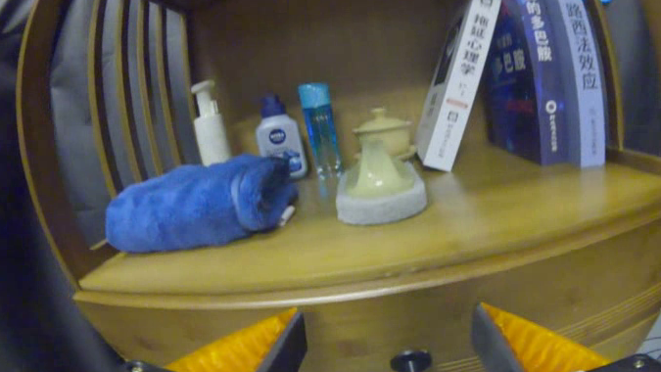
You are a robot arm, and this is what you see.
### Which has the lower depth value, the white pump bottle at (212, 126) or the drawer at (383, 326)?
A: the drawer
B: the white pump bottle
A

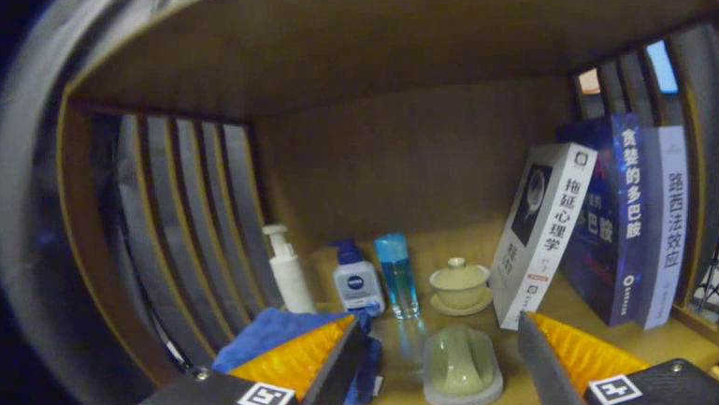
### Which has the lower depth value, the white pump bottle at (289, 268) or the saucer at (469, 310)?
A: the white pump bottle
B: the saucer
B

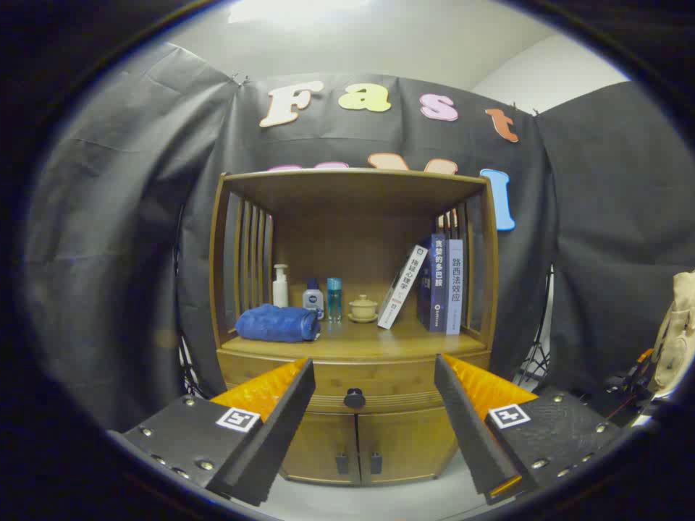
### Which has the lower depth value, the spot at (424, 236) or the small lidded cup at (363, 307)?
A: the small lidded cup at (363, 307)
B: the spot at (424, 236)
A

